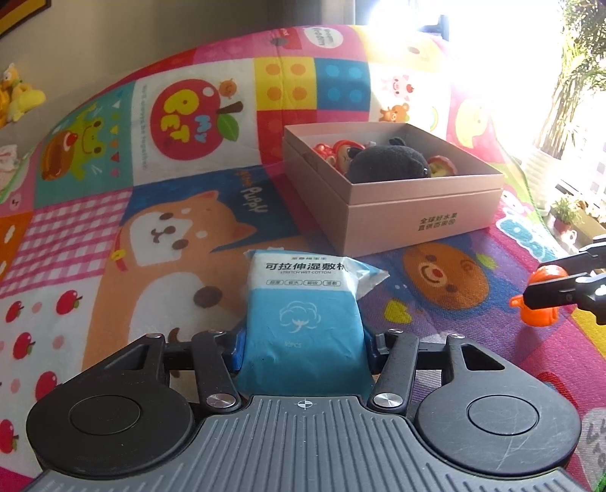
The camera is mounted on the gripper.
Identify whichever of the surface at (314, 81) and the surface at (405, 216) lies farther from the camera.

The surface at (314, 81)

Is the surface at (219, 23) out past 2000 mm from the camera?

No

I want to know how far the surface at (317, 146) is from the camera. Measure in mm.

329 mm

What is the distance between the camera and the surface at (436, 283) in mm?

216 mm

